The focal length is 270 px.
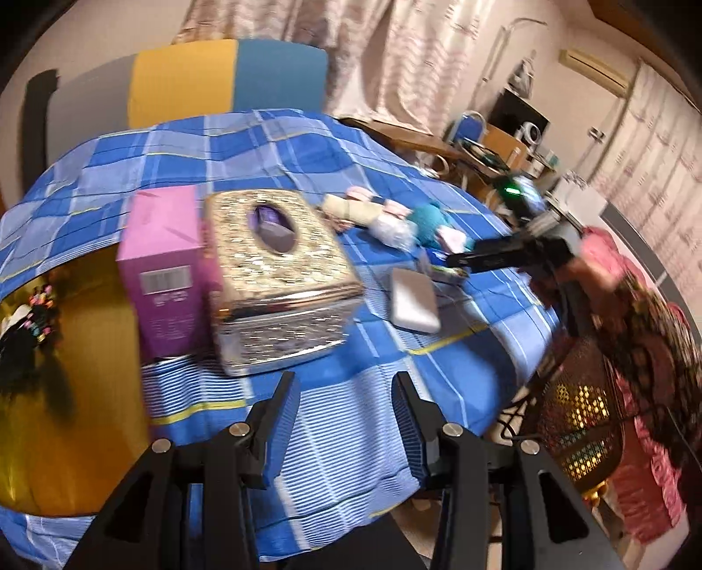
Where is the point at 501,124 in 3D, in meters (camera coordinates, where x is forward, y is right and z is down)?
(1.702, 1.403, -1.630)

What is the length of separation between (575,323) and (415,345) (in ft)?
0.670

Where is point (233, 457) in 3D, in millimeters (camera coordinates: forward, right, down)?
(64, -32, 44)

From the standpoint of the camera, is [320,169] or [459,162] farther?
[459,162]

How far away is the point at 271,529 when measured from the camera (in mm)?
150

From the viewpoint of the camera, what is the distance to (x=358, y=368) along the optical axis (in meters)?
0.261

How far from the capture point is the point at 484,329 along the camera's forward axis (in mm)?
359

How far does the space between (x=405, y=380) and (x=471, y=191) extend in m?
2.268

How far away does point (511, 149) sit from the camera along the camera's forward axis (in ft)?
5.231

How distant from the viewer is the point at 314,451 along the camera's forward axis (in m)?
0.201

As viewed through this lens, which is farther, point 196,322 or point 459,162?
point 459,162

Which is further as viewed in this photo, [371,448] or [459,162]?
[459,162]

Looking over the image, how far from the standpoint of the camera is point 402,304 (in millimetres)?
323

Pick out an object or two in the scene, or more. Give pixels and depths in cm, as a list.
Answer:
- silver tissue box (281,280): 18.4 cm
- pink carton (164,272): 14.9 cm
- blue checked cloth (272,144): 58.3 cm

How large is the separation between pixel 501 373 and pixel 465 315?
0.100m

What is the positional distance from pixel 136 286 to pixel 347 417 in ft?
0.666

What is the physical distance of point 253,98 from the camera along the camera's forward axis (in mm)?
724

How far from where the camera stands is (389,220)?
0.404 m
